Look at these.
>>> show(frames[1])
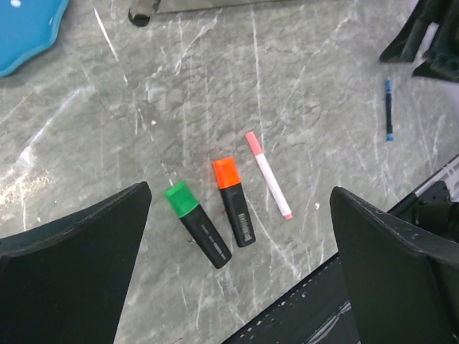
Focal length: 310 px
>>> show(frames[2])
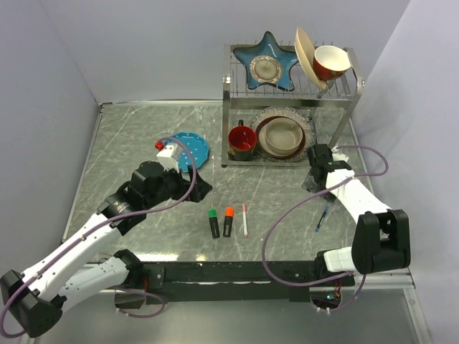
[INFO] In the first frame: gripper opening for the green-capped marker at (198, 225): 2.5 centimeters
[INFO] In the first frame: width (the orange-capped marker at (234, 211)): 2.5 centimeters
